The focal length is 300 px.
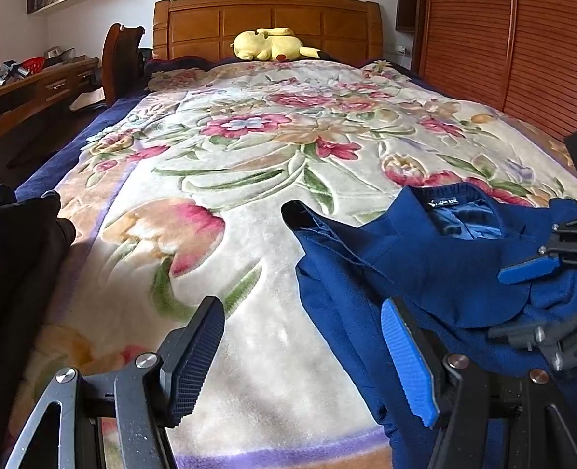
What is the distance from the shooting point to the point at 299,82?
3.764 ft

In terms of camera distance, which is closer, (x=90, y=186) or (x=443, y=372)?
(x=443, y=372)

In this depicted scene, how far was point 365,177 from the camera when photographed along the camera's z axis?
1.380ft

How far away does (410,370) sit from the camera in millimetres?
80

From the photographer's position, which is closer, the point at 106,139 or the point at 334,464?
the point at 334,464

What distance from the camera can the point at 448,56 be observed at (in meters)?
1.10

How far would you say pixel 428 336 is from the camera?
0.09m

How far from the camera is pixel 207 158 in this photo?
0.47m

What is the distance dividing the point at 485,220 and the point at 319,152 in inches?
11.69

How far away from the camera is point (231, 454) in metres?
0.13

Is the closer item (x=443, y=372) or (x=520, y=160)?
(x=443, y=372)

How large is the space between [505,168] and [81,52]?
7.036 feet

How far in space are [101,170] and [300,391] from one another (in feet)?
1.59

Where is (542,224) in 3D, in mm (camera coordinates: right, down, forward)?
(348, -11, 297)

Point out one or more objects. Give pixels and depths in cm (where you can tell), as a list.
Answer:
- slatted wardrobe (541, 25)
- yellow plush toy (271, 45): 128.7 cm
- wooden headboard (266, 20): 134.9 cm
- desk (10, 97)
- navy blue jacket (430, 271)
- floral blanket (252, 155): 47.9 cm

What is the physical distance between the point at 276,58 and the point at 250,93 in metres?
0.55

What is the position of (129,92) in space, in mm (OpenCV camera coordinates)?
(-655, -567, 984)

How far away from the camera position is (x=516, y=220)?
308 mm
